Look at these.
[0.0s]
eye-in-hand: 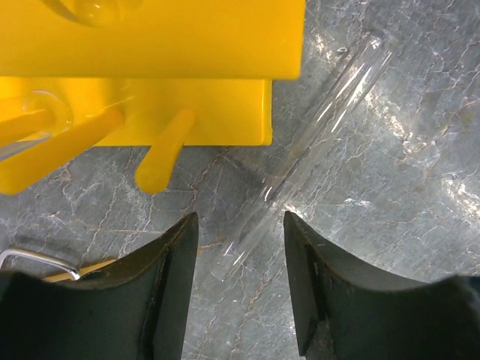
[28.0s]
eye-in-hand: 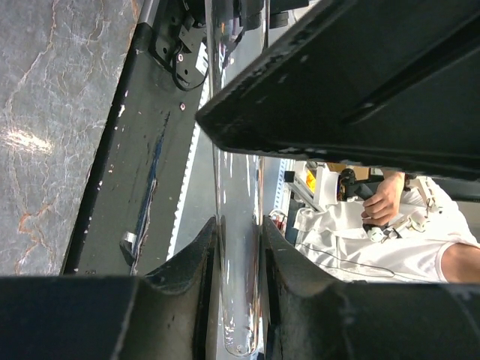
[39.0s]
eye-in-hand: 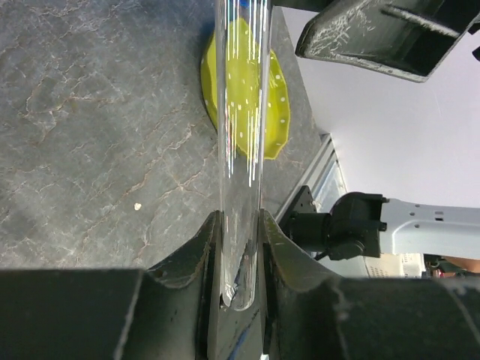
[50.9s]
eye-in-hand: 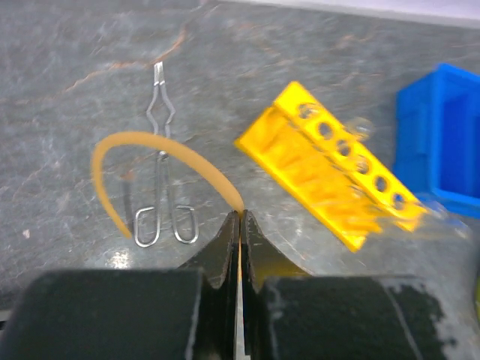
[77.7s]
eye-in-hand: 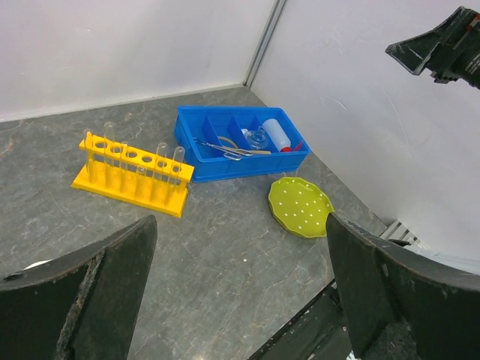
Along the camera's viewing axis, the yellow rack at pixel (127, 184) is 644 millimetres out.
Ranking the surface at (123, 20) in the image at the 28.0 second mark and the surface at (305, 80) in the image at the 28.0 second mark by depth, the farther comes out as the surface at (123, 20) in the image at the 28.0 second mark.
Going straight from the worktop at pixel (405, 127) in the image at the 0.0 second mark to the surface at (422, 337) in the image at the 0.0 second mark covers 132 millimetres.
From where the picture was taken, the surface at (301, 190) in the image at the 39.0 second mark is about 540 millimetres away.
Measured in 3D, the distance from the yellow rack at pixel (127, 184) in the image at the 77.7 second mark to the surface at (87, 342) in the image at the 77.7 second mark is 600 millimetres.
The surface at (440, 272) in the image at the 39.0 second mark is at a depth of 1303 millimetres.
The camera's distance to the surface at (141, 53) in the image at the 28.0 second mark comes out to 296 millimetres.
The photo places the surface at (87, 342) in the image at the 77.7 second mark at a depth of 83 millimetres.
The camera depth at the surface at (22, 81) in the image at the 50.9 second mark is 354 millimetres.
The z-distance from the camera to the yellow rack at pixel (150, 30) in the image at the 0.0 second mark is 48 millimetres.
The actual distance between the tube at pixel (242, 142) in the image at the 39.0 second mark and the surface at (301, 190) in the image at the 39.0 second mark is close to 444 millimetres.
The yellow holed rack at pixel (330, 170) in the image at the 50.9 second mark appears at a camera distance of 368 millimetres.
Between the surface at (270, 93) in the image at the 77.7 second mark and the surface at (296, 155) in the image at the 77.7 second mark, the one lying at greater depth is the surface at (270, 93) in the image at the 77.7 second mark.
